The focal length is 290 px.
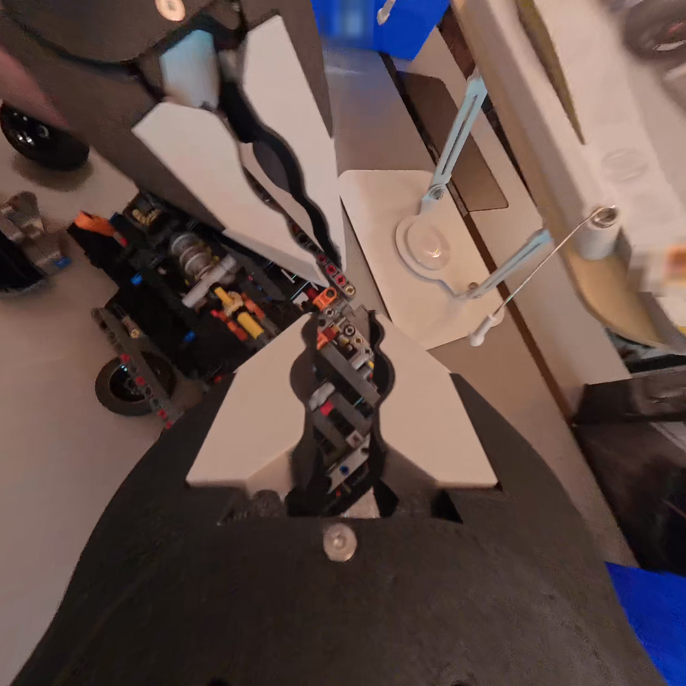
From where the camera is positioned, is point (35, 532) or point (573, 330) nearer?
point (35, 532)

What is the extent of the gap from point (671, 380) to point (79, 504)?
1.680 ft

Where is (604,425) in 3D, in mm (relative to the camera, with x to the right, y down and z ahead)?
(290, 92, 319)

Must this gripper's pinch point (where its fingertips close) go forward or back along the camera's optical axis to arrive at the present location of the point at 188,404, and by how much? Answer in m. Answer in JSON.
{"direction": "forward", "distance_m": 0.049}

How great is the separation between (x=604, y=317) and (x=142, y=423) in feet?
0.96

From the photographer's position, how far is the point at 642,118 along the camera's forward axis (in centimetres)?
14.7

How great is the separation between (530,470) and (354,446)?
0.11 meters

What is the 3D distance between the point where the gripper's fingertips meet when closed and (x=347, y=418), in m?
0.06

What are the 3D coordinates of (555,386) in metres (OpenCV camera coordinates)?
(0.266, 0.055, 0.360)

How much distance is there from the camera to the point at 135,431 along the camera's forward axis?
0.638 ft

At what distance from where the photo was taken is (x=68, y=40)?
0.08 meters

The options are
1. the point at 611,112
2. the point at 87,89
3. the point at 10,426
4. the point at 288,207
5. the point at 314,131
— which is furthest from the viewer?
the point at 288,207

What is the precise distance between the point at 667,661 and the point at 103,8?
1.453 ft

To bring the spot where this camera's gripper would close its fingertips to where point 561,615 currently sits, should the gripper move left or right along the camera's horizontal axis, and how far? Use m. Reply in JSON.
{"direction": "right", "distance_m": 0.031}

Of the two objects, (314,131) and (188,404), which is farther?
(188,404)

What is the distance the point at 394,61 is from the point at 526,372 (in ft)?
1.61

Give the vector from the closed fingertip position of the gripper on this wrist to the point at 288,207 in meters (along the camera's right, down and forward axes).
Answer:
(-0.055, -0.122, 0.137)

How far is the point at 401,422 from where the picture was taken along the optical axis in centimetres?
7.7

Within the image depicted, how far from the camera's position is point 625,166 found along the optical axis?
0.15 metres

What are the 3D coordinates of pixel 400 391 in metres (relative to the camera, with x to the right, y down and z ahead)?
(0.017, 0.015, 0.087)

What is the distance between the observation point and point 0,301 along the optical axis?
0.19m

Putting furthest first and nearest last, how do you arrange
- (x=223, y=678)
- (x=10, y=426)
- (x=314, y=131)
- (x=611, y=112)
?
(x=10, y=426) > (x=611, y=112) > (x=314, y=131) > (x=223, y=678)

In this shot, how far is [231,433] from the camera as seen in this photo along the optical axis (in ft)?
0.24

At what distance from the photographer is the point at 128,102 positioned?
0.297 feet

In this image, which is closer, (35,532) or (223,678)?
(223,678)

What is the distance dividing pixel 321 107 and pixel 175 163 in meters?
0.06

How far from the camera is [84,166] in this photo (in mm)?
229
